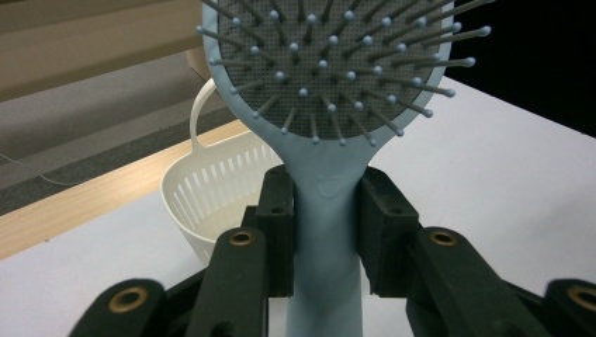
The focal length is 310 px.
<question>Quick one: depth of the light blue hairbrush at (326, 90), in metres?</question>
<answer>Around 0.081m.</answer>
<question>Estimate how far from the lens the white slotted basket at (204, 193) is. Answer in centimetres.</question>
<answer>Around 27.3cm.</answer>
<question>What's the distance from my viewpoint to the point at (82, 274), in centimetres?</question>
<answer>Around 28.5cm.</answer>
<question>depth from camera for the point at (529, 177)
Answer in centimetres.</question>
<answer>Around 35.1cm.</answer>
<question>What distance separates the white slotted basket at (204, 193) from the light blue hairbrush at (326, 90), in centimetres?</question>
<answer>Around 21.7cm.</answer>
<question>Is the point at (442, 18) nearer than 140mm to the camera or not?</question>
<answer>Yes.</answer>
